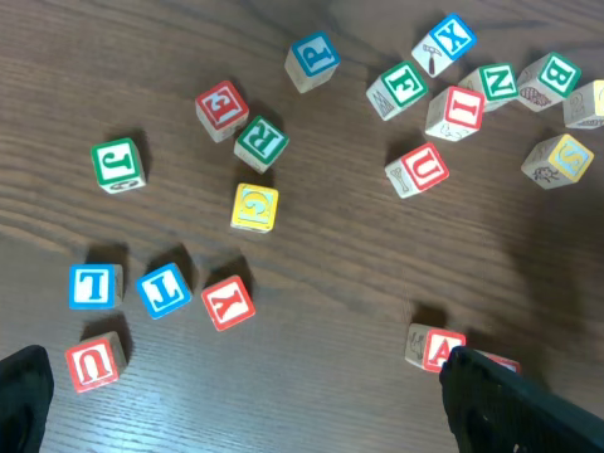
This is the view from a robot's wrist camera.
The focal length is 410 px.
Edge to edge, how wide is the red-lettered block @ (228, 301), in cm? Tell me briefly.
Measured across, the red-lettered block @ (228, 301) comes to 3.1 cm.
Hey, how wide's the cube @ (558, 162), in cm? Tell me briefly.
The width across the cube @ (558, 162) works out to 4.1 cm.
Between the cube @ (558, 162) and the red-lettered block @ (228, 301), what's the distance, in cm? Tell me briefly.
The segment joining the cube @ (558, 162) and the red-lettered block @ (228, 301) has a length of 27.7 cm.
